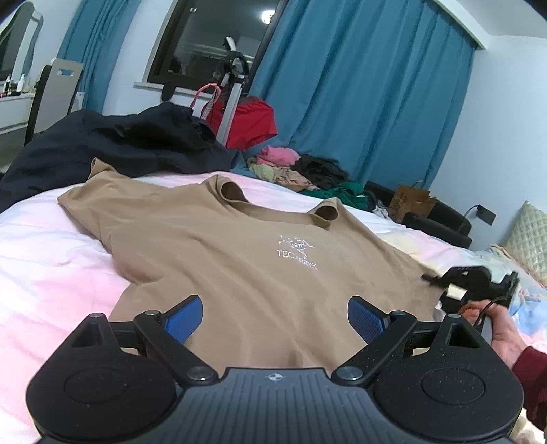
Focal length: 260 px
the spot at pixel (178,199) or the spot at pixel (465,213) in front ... The spot at pixel (178,199).
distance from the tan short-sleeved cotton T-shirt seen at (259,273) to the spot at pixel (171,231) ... 4.6 in.
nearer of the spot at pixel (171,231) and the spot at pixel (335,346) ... The spot at pixel (335,346).
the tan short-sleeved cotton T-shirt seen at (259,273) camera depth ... 10.6 in.
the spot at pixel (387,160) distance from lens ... 67.9 in.
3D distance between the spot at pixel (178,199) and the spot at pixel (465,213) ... 76.3 in.
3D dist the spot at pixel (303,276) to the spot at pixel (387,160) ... 68.7 in.
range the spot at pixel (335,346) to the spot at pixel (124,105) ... 70.0 in.
